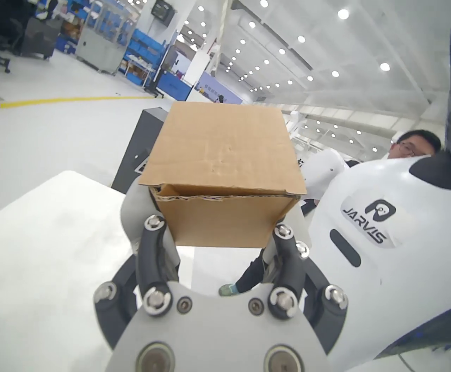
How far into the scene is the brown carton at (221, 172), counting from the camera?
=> around 83mm
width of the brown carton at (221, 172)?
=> around 78mm
